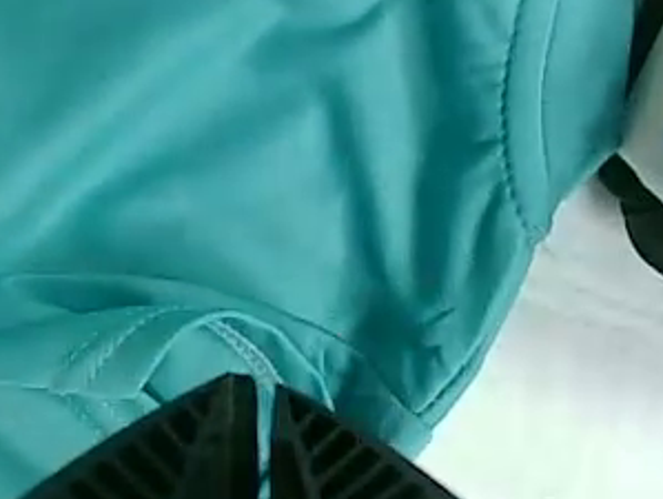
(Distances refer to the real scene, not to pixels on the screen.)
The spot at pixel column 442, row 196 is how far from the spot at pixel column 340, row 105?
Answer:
3.2 centimeters
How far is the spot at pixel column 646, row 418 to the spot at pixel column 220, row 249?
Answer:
11.5 centimeters
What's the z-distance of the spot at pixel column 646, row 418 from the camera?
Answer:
25.2 centimeters
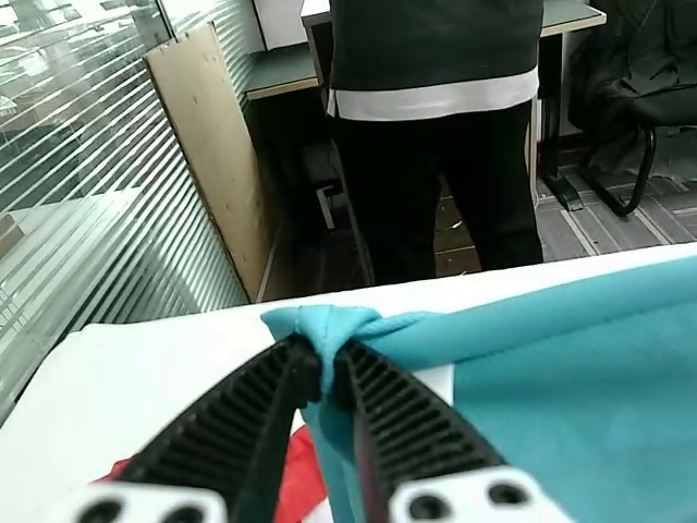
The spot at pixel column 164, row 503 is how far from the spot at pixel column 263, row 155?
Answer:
172.4 centimeters
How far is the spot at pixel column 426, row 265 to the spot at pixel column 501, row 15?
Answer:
51.1 centimeters
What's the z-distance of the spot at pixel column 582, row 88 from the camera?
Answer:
198.5 centimeters
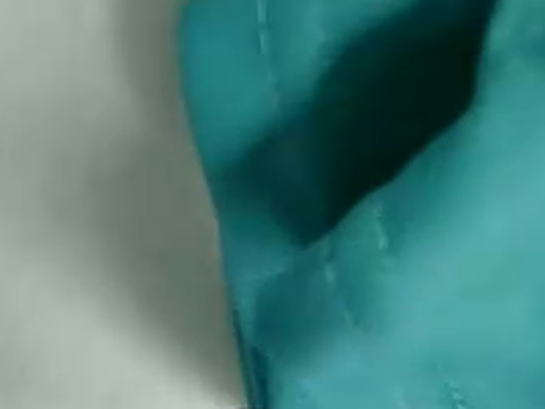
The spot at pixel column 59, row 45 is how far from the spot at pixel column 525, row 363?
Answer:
6.9 centimeters
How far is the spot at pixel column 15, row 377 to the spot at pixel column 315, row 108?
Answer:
5.7 centimeters
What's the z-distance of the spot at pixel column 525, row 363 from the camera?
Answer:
11.5 centimeters
